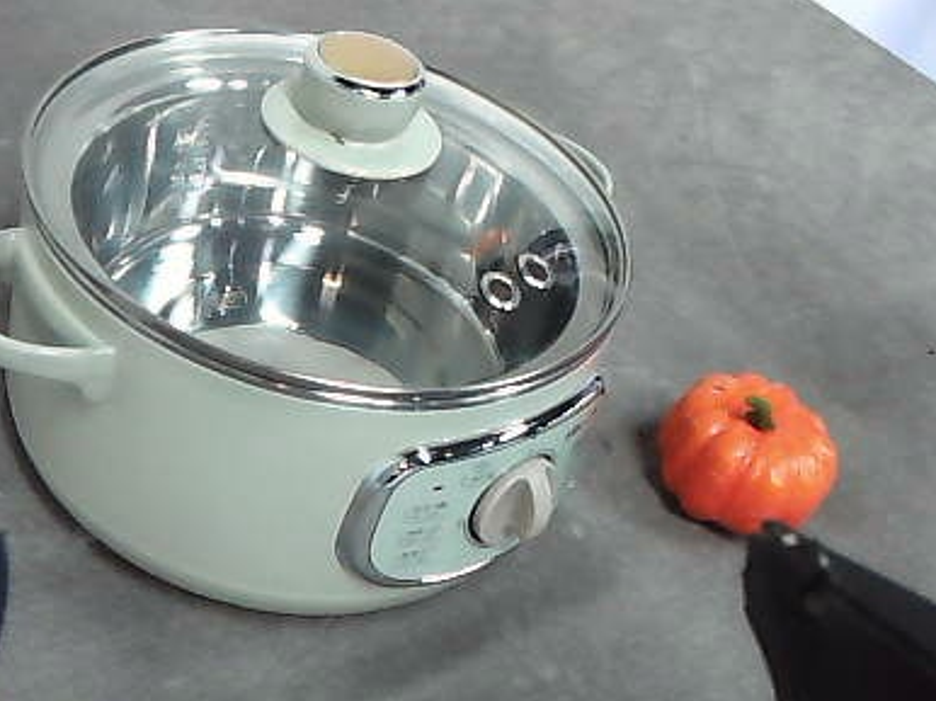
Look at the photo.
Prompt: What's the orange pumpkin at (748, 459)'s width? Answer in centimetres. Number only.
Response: 7.9

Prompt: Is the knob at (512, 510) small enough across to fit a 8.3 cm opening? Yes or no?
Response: Yes.

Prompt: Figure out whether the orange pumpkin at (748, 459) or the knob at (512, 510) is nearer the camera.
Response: knob

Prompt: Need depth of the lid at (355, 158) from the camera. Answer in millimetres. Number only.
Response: 400

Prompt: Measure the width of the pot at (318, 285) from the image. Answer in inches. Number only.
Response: 8.9

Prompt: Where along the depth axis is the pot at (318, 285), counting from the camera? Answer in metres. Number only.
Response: 0.548

